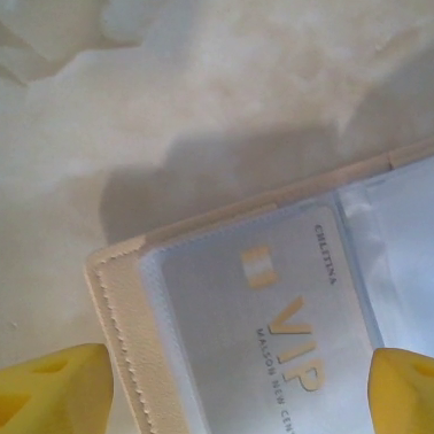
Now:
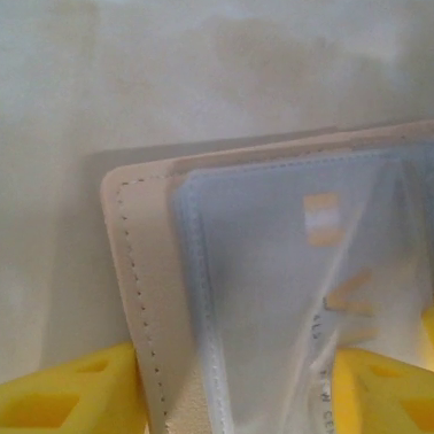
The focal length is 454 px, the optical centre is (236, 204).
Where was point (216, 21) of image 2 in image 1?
[67, 182]
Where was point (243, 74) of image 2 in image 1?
[98, 219]
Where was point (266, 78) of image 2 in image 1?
[118, 217]
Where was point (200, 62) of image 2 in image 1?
[59, 219]
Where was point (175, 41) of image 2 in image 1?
[35, 208]
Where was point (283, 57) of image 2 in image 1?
[129, 197]
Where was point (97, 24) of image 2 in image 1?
out of view
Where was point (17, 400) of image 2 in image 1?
on the gripper
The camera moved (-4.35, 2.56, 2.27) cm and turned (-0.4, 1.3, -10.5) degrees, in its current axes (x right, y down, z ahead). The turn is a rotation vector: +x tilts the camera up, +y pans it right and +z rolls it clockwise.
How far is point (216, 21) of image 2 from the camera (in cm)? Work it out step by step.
Same point in image 1: (67, 182)
Lens distortion: small
Without the rotation = (67, 182) rotated by (0.4, -1.3, 10.5) degrees = (62, 147)
Disparity in x = 62 - 216 = -154 px
Pixels from centre = 62 - 236 = -174 px
Depth = (focal length · move right - pixels from centre · move ahead) / disparity = (454 · (-4.35) - (-174) · 2.27) / (-154) = (-1974.9 - (-394.98)) / (-154) = -1579.92 / (-154) = 10.3 cm
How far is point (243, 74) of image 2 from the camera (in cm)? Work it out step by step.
Same point in image 1: (98, 219)
Lens distortion: small
Without the rotation = (98, 219) rotated by (0.4, -1.3, 10.5) degrees = (87, 189)
Disparity in x = 87 - 243 = -156 px
Pixels from centre = 87 - 236 = -149 px
Depth = (focal length · move right - pixels from centre · move ahead) / disparity = (454 · (-4.35) - (-149) · 2.27) / (-156) = (-1974.9 - (-338.23)) / (-156) = -1636.67 / (-156) = 10.5 cm
